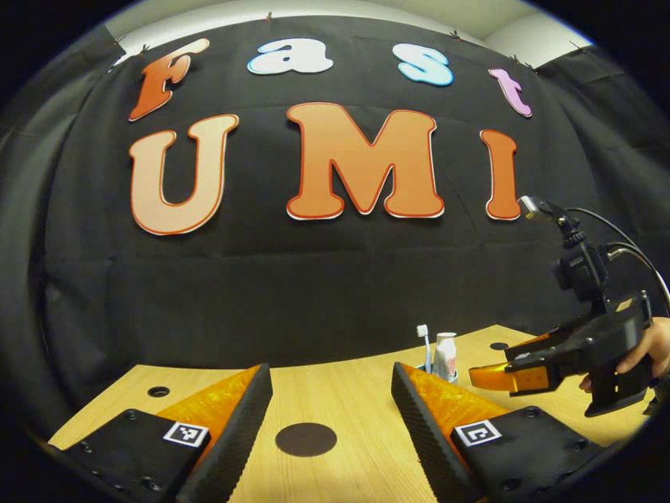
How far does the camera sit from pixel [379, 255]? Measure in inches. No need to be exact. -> 24 inches
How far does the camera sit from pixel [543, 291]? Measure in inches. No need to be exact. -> 29 inches
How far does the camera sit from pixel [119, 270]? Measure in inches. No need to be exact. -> 19 inches
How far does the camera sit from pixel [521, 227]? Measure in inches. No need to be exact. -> 27 inches
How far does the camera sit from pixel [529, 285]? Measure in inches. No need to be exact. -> 28 inches
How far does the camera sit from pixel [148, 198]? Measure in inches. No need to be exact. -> 19 inches
